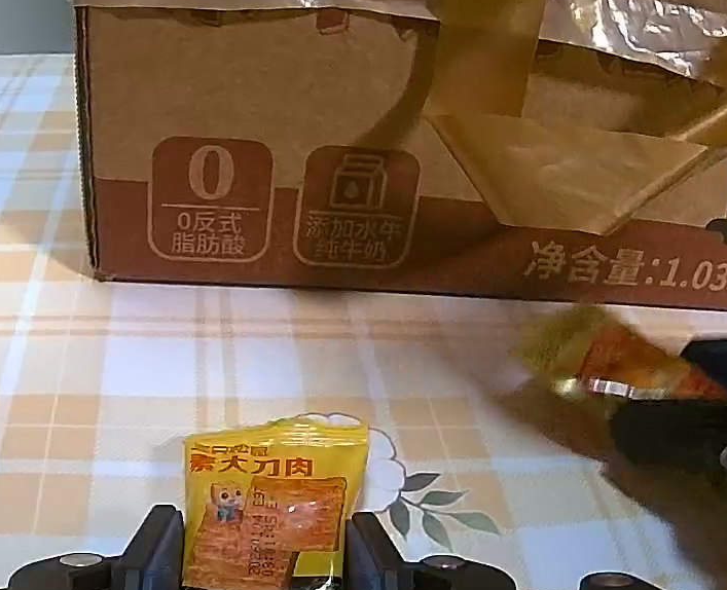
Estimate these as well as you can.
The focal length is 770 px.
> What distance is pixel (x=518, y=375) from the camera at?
Roughly 22.9 centimeters.
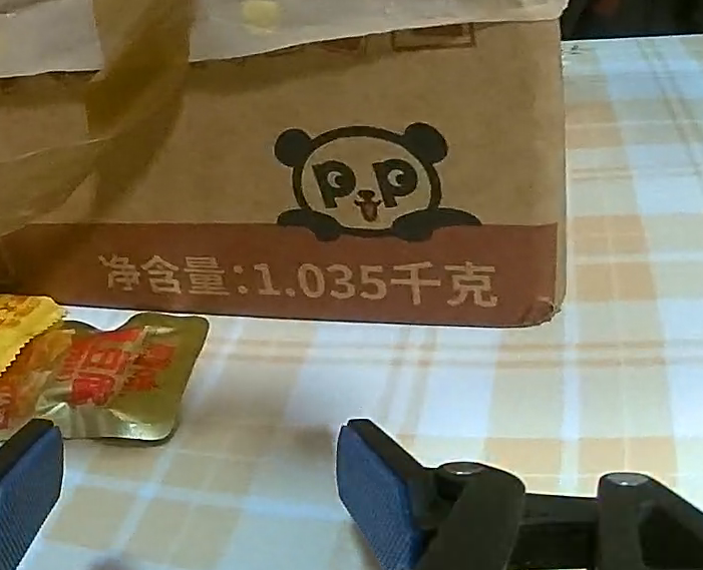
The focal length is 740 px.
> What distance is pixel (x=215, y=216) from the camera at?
Roughly 21.4 centimeters.
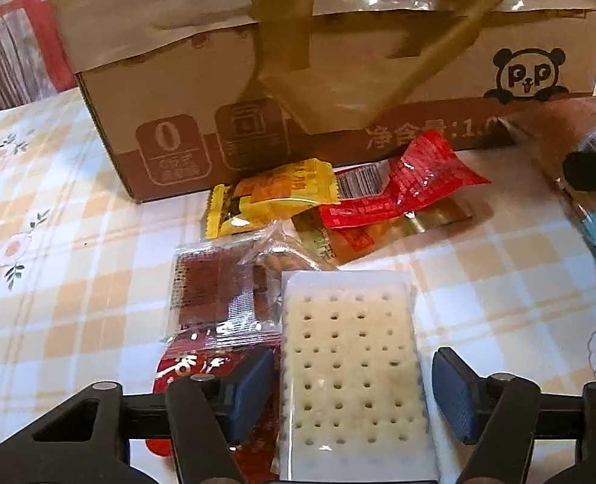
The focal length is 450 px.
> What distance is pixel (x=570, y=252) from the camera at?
Roughly 18.3 centimeters.
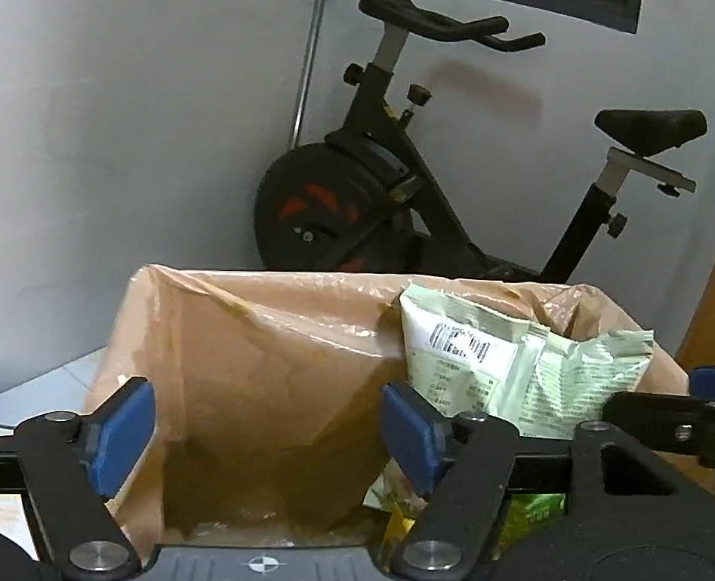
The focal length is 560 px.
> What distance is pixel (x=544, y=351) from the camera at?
Roughly 29.5 centimeters.
